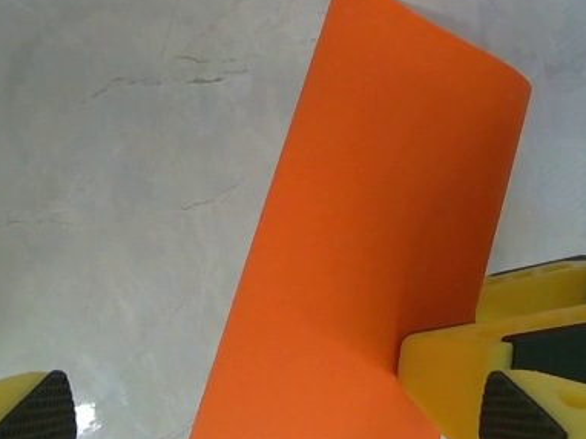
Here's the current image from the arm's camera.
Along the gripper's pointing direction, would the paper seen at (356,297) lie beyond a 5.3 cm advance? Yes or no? yes
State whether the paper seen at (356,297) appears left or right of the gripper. right
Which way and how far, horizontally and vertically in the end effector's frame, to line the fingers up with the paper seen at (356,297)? 2.5 cm to the right and 3.9 cm down
